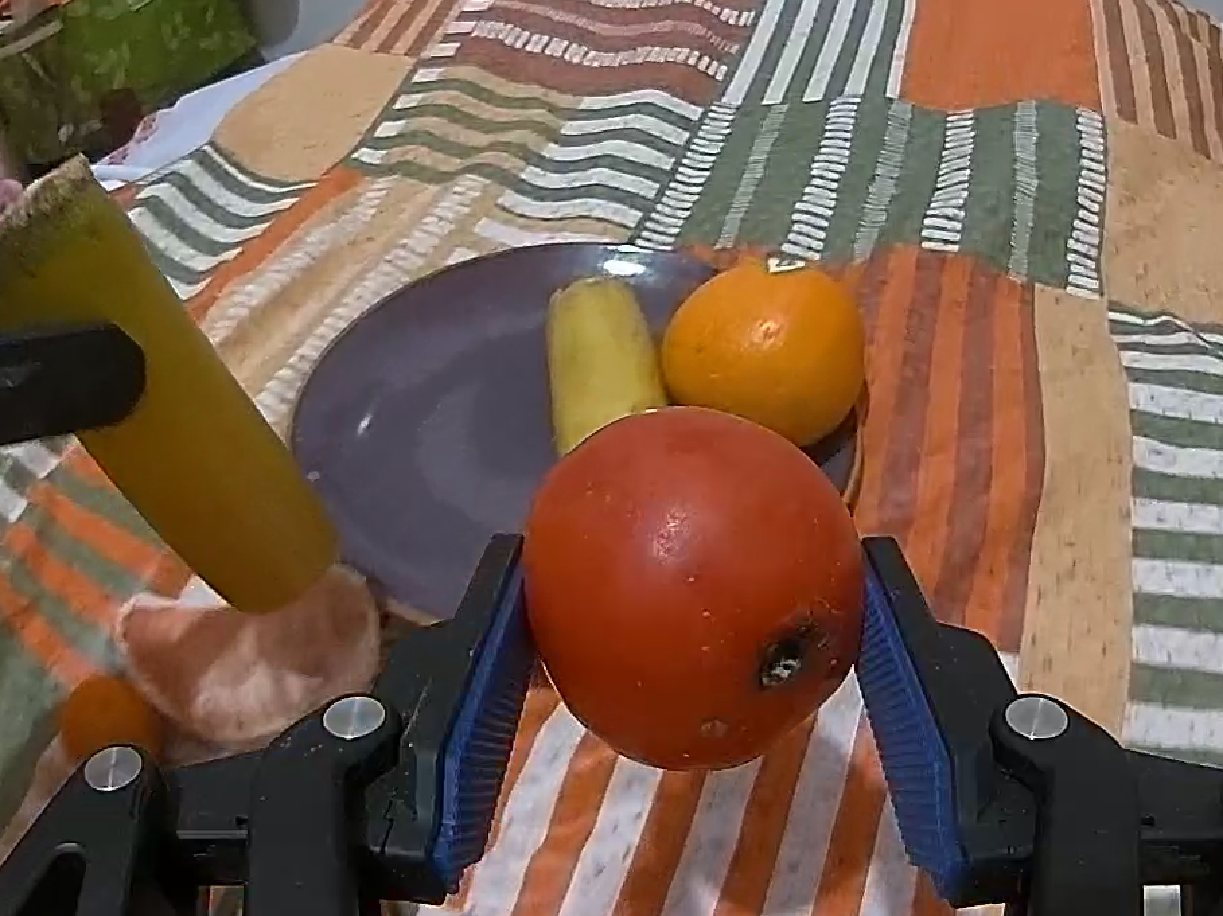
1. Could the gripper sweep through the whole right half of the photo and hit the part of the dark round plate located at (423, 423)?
no
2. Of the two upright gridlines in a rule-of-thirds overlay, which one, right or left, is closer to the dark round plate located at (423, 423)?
left
